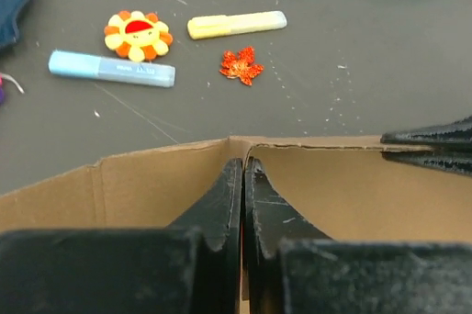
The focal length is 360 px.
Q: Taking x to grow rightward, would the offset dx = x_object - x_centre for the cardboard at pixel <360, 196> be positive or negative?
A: positive
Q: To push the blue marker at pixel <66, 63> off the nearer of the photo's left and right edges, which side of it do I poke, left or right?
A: right
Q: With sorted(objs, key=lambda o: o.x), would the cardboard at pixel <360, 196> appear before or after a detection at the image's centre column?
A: after
